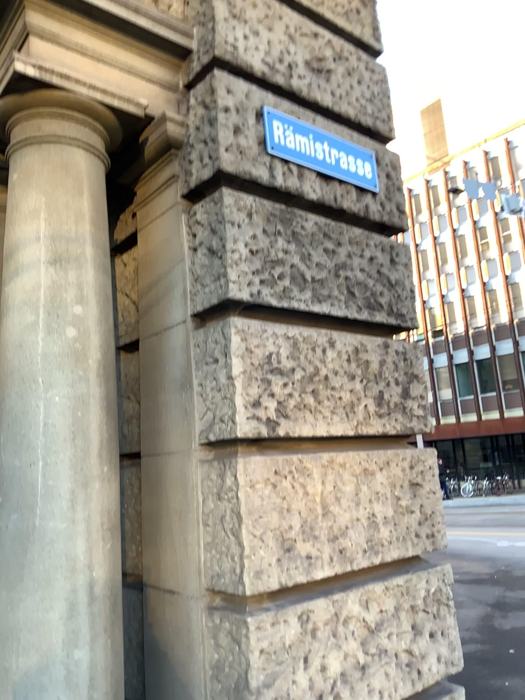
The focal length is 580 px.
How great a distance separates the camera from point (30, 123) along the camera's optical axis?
6.94ft

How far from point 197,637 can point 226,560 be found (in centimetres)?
33

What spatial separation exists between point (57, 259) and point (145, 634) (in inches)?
61.8

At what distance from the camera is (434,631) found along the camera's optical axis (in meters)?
2.44

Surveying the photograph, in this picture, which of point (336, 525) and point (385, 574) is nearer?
point (336, 525)

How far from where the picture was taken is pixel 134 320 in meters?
2.57

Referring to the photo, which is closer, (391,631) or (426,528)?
(391,631)

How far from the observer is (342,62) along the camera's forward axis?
112 inches

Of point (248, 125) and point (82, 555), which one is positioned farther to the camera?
point (248, 125)

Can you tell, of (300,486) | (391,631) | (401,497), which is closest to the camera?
(300,486)

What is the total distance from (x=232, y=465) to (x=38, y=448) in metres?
0.64

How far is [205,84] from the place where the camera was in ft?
7.78

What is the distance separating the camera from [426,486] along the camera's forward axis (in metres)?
2.62

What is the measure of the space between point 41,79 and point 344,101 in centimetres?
141

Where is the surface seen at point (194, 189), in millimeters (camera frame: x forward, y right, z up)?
(2336, -271, 620)

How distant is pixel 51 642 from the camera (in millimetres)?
1725

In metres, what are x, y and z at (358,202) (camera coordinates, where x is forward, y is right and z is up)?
(2.69, 0.45, 0.65)

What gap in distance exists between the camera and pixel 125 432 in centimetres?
247

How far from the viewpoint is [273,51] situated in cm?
256

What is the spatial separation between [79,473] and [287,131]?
5.29ft

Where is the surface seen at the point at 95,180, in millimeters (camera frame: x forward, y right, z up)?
(2168, -619, 606)

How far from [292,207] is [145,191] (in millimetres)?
682

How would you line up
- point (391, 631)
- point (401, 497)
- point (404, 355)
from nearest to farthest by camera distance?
point (391, 631) → point (401, 497) → point (404, 355)
